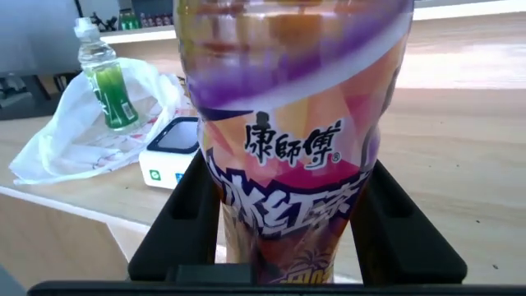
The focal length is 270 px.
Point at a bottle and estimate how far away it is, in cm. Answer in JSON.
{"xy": [97, 57], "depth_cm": 50.7}
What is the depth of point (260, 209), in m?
0.083
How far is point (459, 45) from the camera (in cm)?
51.0
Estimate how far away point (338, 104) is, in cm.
6.4
